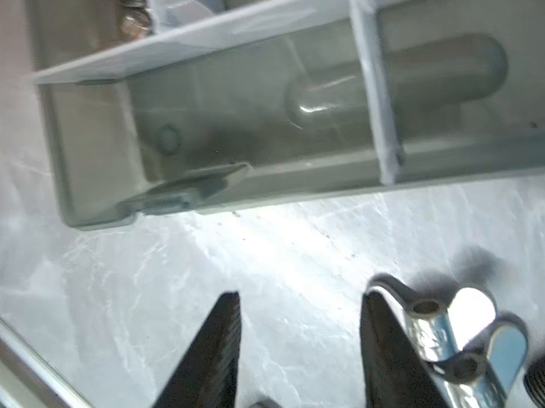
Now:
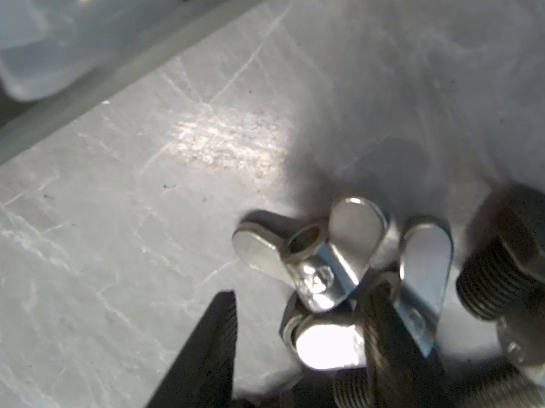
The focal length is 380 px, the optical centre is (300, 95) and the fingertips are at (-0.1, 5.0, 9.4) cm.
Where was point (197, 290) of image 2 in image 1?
[318, 319]
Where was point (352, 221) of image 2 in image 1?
[468, 304]
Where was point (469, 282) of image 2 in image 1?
[537, 378]
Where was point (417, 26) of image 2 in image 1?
[539, 196]
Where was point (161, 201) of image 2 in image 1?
[319, 245]
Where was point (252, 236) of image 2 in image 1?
[382, 292]
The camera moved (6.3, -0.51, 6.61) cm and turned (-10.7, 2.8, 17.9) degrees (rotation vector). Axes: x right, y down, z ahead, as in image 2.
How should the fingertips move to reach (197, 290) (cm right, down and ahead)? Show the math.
Same point in image 1: (318, 319)
Lens distortion: small
Without the rotation = (318, 319) rotated by (10.7, -2.8, -17.9) degrees = (351, 220)
Shift in x = 351 - 197 = 154 px
Pixels from centre = 351 - 300 = 51 px
Depth = (focal length * move right - pixels from centre * move ahead) / shift = (380 * 6.3 - 51 * 6.61) / 154 = (2394 - 337.11) / 154 = 2056.89 / 154 = 13.4 cm
Right of the camera ≈ -3.6 cm
Down from the camera ≈ 6.4 cm
Offset = (right, down, depth) - fingertips = (-3.6, 6.4, 13.4) - (-0.1, 5.0, 9.4) = (-3.5, 1.4, 4.0) cm
Is that point where the fingertips would close? no
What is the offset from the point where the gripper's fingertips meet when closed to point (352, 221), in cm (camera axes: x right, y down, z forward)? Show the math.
Same point in image 1: (468, 304)
Lens distortion: small
Without the rotation = (468, 304) rotated by (10.7, -2.8, -17.9) degrees = (477, 165)
Shift in x = 477 - 352 = 125 px
Pixels from centre = 477 - 300 = 177 px
Depth = (focal length * move right - pixels from centre * move ahead) / shift = (380 * 6.3 - 177 * 6.61) / 125 = (2394 - 1169.97) / 125 = 1224.03 / 125 = 9.8 cm
Right of the camera ≈ 1.3 cm
Down from the camera ≈ 3.0 cm
Offset = (right, down, depth) - fingertips = (1.3, 3.0, 9.8) - (-0.1, 5.0, 9.4) = (1.4, -2.0, 0.4) cm
Is that point where the fingertips would close? maybe
